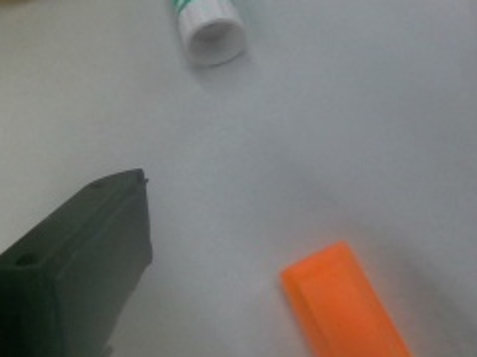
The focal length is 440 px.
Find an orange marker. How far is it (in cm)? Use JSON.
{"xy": [351, 327], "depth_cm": 12.1}
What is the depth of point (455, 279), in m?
0.139
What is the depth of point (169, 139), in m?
0.172
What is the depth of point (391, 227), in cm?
14.8
